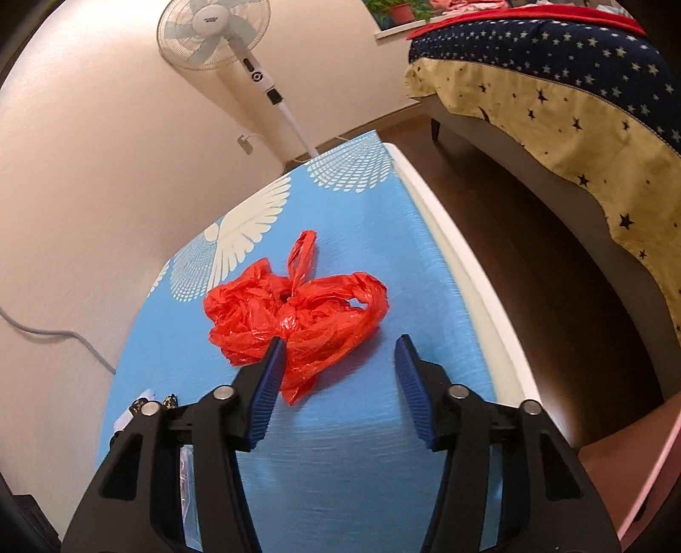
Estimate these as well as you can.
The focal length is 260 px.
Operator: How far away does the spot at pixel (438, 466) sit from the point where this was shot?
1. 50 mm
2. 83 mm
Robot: 2.
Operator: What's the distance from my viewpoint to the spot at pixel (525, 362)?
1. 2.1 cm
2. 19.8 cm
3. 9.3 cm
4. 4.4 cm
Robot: 3.
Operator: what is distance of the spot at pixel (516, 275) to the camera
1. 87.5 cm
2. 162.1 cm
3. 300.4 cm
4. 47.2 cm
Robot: 4.
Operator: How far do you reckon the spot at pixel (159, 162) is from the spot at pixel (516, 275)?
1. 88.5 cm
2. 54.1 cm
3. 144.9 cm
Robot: 1.
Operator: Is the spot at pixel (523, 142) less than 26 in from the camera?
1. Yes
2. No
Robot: 1.
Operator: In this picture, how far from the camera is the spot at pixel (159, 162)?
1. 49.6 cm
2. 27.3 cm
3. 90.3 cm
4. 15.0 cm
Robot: 1.
